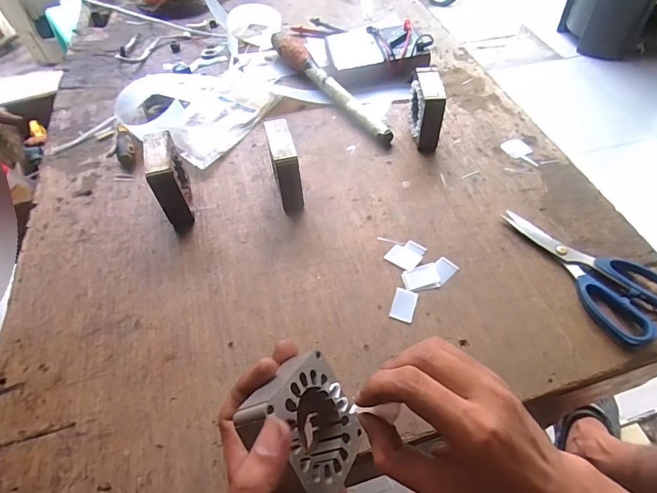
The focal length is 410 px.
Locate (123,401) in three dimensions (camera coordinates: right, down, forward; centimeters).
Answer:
(-17.0, 13.0, 35.3)

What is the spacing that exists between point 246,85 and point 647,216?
1.404m

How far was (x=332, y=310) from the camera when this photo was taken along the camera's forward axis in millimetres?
392

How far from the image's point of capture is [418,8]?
2.613ft

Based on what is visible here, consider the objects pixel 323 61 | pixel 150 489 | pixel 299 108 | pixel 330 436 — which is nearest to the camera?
pixel 330 436

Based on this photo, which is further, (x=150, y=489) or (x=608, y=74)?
(x=608, y=74)

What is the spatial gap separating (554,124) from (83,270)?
1712 mm

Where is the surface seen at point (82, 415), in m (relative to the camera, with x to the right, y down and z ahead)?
(-0.201, 0.139, 0.347)

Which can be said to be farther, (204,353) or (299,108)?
(299,108)

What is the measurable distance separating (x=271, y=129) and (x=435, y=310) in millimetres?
257

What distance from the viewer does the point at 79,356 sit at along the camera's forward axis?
38.0cm

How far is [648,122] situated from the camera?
1.558 meters

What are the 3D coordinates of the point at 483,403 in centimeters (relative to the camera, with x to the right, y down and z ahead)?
(8.7, 8.8, 22.3)

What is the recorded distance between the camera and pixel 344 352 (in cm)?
36.7

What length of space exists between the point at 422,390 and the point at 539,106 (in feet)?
5.743

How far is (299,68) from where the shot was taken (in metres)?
0.632

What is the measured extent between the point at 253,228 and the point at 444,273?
0.212 metres

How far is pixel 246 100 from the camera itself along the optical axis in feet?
1.950

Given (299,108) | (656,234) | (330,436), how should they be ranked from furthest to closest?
1. (656,234)
2. (299,108)
3. (330,436)

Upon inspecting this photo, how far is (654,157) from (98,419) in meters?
1.901

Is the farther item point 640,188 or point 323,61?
point 640,188

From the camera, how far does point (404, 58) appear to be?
0.600m

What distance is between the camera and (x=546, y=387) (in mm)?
335
